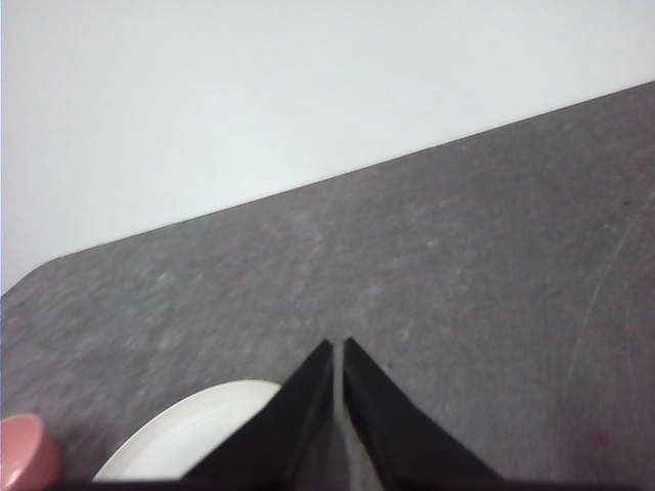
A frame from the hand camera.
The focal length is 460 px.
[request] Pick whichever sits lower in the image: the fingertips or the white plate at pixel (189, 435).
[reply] the white plate at pixel (189, 435)
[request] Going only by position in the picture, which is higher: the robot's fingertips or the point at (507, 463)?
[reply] the robot's fingertips
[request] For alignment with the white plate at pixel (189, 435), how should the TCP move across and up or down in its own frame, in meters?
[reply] 0.122 to the left / 0.216 down
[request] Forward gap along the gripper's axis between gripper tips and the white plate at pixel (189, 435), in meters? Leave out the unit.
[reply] 0.198
